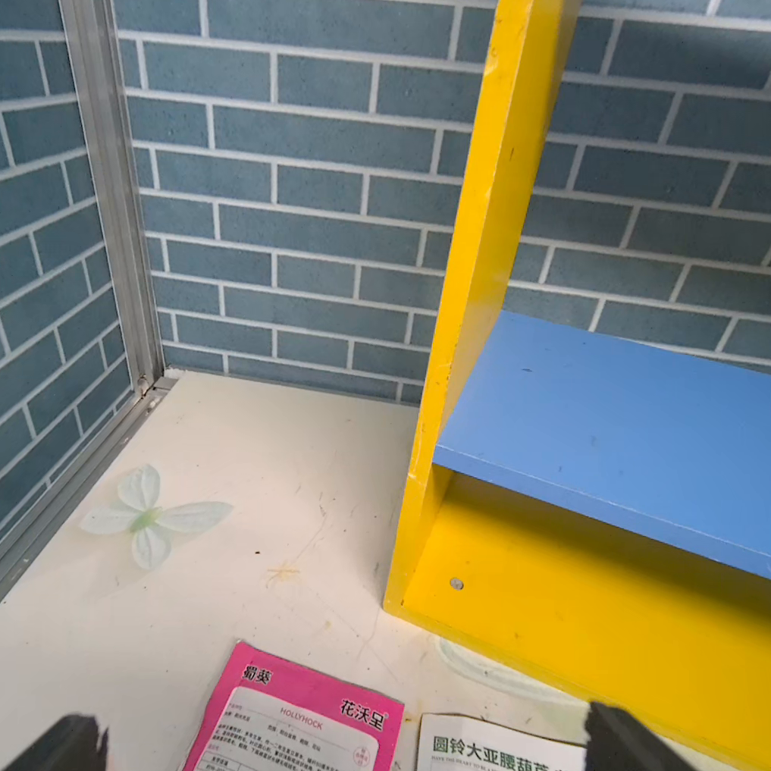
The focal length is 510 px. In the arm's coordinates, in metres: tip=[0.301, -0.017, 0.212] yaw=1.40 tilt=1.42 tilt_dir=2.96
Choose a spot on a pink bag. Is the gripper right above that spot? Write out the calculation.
Pink bag: at (290, 763)
Where the gripper would land: below the image
Gap right in the image ~ -0.008 m
Gap up in the image ~ 0.083 m
Image right, in the arm's axes = (cos(yaw), sin(yaw)) = (cos(1.40), sin(1.40)) = (0.170, 0.985)
Image up, in the arm's axes = (-sin(yaw), cos(yaw)) = (-0.985, 0.170)
Move = gap right * image right + gap up * image up = -0.008 * (0.170, 0.985) + 0.083 * (-0.985, 0.170) = (-0.083, 0.006) m
Target = tip + move = (0.301, -0.017) + (-0.083, 0.006) = (0.218, -0.011) m
Distance to move = sqrt((-0.083)**2 + 0.006**2) = 0.083 m
Lined up (within 0.02 m)? 0.083 >= 0.02, so no
